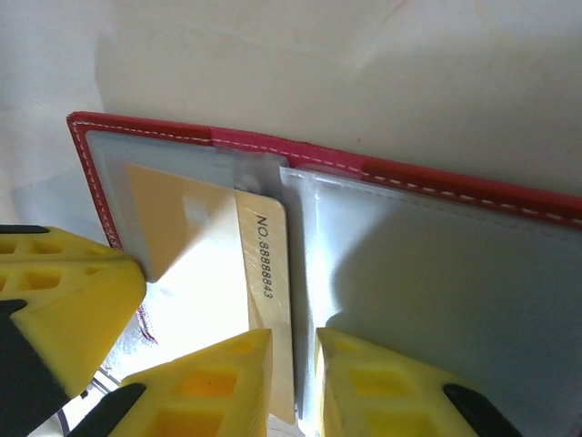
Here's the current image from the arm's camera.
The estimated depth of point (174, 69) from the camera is 90 mm.
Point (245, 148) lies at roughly 84 mm from the camera.
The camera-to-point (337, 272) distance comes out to 85 mm.
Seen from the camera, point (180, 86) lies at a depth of 91 mm.
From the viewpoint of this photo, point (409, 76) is 60 mm away.
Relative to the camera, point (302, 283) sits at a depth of 92 mm.
